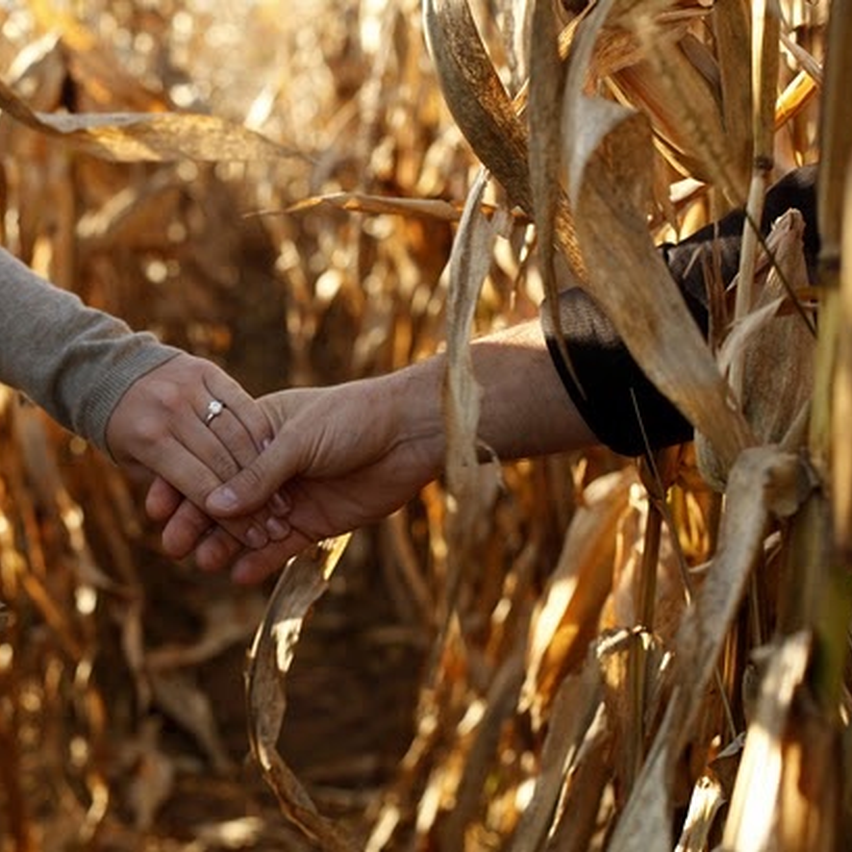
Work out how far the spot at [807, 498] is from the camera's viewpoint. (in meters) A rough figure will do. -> 1.13 m
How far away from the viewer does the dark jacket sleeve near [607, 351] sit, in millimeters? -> 1344 mm
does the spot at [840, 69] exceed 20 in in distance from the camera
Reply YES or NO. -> YES
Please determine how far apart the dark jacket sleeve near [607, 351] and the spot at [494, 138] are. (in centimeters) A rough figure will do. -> 15 cm
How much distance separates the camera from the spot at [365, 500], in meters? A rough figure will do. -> 1.53 m
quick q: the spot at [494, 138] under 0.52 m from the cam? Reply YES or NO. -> NO
